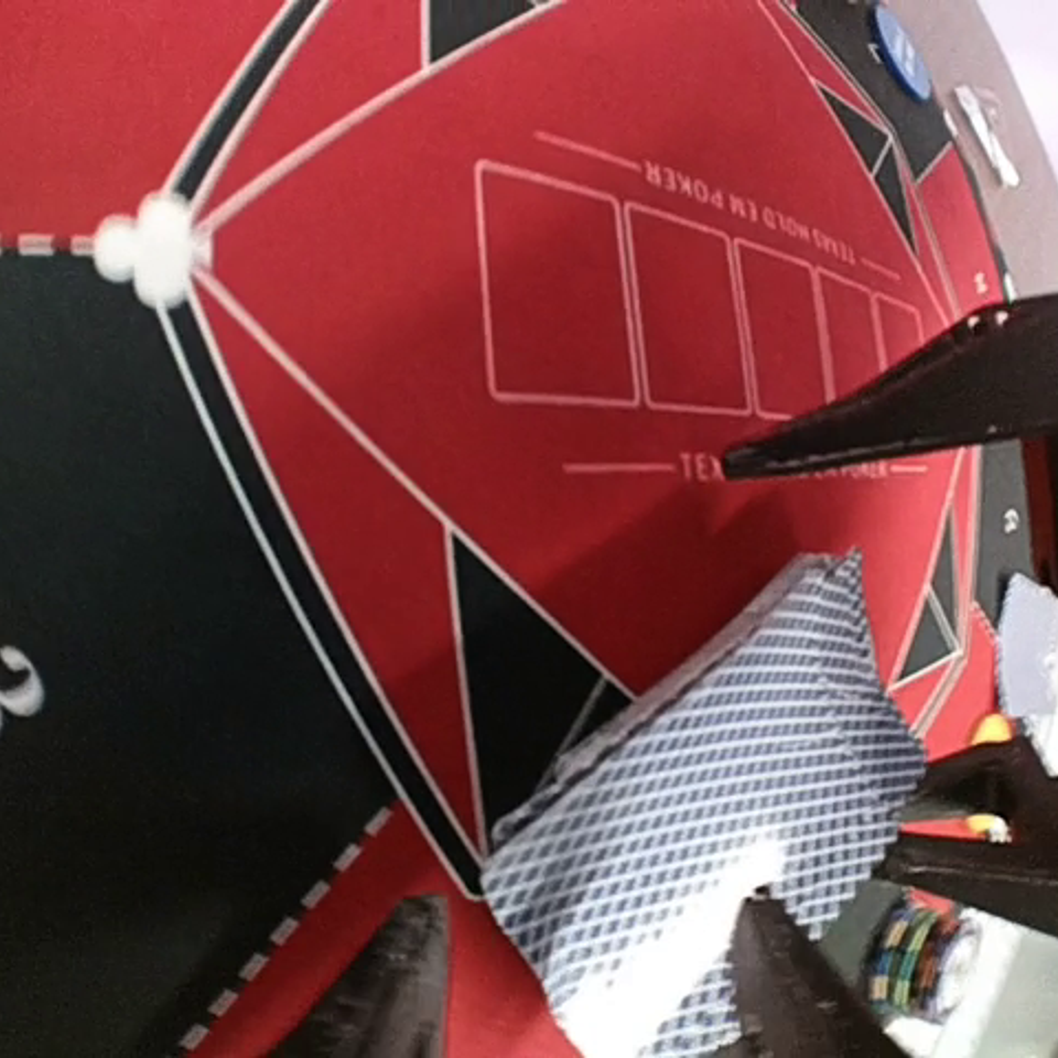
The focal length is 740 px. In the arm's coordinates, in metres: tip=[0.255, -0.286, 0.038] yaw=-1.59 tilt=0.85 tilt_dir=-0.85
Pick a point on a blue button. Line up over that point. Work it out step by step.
Blue button: pixel (902, 60)
Going straight down, the gripper lands at: (510, 891)
Error right in the picture ≈ 0.200 m
Error up in the picture ≈ 0.284 m
Picture right, in the arm's axes = (cos(yaw), sin(yaw)) = (cos(-1.59), sin(-1.59)) = (-0.019, -1.000)
Picture up, in the arm's axes = (-sin(yaw), cos(yaw)) = (1.000, -0.019)
Move = error right · picture right + error up · picture up = 0.200 · (-0.019, -1.000) + 0.284 · (1.000, -0.019) = (0.280, -0.205) m
Goal = tip + move = (0.255, -0.286) + (0.280, -0.205) = (0.535, -0.491) m
Distance to move = √(0.280² + (-0.205)²) = 0.347 m
Lined up to begin with (within 0.02 m)? 0.347 ≥ 0.02, so no
